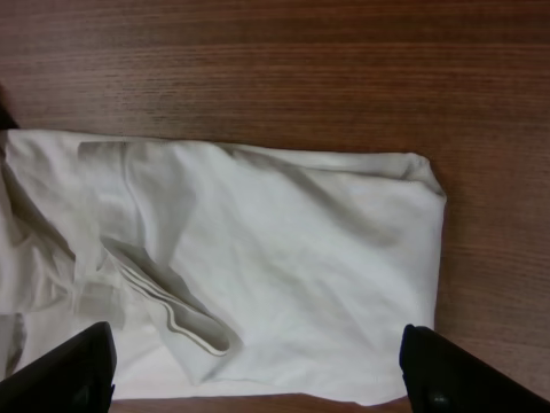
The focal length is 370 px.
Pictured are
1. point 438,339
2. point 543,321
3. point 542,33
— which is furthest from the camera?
point 543,321

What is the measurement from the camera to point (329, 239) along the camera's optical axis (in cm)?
22.4

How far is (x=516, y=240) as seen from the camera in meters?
0.217

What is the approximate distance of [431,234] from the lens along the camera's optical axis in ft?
0.702

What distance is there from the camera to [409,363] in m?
0.092

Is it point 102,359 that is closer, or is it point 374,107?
point 102,359

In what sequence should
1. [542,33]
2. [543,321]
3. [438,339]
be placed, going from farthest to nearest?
[543,321] > [542,33] > [438,339]

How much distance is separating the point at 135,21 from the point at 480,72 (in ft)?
0.672

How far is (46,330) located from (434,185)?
304 mm

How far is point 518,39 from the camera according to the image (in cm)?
19.6

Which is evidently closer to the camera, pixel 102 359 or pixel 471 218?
pixel 102 359

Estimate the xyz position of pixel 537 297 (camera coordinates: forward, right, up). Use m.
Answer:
(0.222, 0.156, -0.054)

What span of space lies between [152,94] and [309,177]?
0.374 feet

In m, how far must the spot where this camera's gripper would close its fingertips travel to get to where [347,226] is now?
0.136

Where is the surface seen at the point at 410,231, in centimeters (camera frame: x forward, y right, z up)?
(21.7, 7.8, -1.4)

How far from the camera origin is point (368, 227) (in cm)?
22.1

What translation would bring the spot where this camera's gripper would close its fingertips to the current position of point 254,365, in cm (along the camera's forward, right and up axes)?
(15.8, -1.1, -7.3)

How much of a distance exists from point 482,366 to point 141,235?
212 mm

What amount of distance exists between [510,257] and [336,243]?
4.01 inches

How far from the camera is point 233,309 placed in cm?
24.5

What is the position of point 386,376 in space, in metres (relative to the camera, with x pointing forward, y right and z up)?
(0.236, 0.070, -0.107)

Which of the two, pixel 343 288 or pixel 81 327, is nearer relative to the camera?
pixel 343 288

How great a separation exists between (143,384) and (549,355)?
0.278 meters

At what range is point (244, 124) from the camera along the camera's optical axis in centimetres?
23.1

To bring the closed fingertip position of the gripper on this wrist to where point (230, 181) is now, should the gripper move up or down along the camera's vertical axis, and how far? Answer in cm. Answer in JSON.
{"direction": "up", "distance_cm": 5.0}

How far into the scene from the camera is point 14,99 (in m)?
0.256

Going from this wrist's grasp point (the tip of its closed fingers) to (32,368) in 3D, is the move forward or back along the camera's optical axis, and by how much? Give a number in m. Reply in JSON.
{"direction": "back", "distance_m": 0.029}
